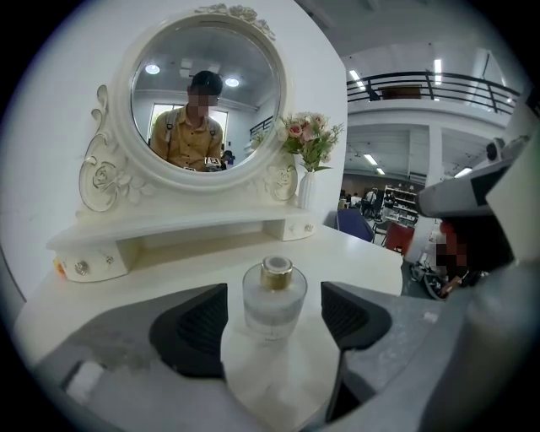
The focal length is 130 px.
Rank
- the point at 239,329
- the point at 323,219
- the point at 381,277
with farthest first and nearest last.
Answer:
the point at 323,219 > the point at 381,277 > the point at 239,329

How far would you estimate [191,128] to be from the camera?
0.699m

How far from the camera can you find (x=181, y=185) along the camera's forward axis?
0.862 feet

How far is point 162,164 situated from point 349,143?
4852mm

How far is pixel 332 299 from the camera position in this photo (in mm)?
68

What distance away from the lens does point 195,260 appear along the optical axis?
0.250m

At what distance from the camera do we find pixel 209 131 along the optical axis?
0.795 m

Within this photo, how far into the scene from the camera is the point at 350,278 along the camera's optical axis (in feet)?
0.751

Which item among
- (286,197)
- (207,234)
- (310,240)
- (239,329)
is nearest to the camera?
(239,329)

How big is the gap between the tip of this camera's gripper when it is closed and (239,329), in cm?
10.2

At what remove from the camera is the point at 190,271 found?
0.706ft

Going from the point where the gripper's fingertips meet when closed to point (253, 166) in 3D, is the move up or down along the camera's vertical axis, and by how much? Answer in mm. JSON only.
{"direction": "up", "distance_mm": 206}

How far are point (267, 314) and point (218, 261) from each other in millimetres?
197

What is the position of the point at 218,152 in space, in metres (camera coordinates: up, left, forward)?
(0.532, 0.426, 0.917)

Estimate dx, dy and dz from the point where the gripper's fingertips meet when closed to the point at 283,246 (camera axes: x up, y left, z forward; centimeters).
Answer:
(-2.6, -2.6, 23.9)

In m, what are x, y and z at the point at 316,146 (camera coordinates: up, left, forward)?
(0.212, -0.132, 0.335)

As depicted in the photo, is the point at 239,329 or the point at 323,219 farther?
the point at 323,219

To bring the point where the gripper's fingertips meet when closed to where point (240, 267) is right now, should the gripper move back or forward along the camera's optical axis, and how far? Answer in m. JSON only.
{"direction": "forward", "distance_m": 0.141}

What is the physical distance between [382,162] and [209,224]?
576.1 centimetres

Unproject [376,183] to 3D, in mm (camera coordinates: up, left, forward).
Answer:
(1433, -4315, 4283)

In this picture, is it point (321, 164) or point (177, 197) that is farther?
point (321, 164)

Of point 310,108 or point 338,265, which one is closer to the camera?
point 338,265

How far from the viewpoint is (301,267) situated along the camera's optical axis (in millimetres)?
265

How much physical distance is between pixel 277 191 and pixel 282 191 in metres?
0.022

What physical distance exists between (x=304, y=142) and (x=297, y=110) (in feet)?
0.670

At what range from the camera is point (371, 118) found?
5.646 ft

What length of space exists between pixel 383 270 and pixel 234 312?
0.351 meters
